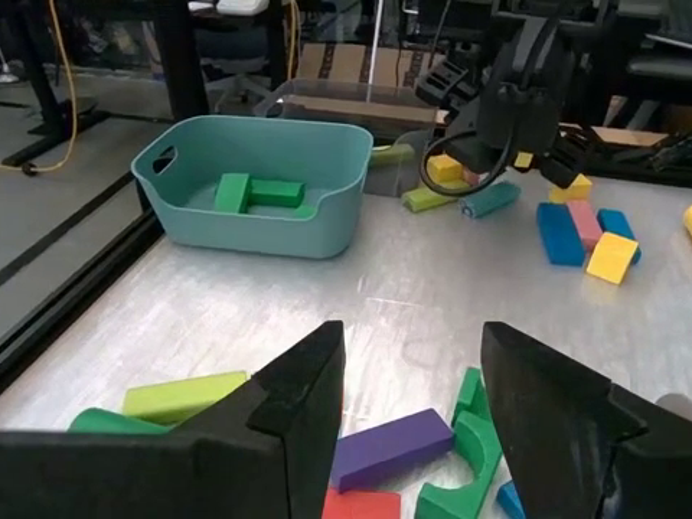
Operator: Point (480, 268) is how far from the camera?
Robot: I'd say 16.5 inches.
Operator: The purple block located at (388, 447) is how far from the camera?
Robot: I'd say 10.2 inches.
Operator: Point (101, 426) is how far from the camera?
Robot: I'd say 10.4 inches.
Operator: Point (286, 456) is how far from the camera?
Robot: I'd say 2.4 inches.
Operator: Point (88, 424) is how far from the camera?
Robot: I'd say 10.4 inches.
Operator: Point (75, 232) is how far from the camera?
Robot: I'd say 77.4 inches.
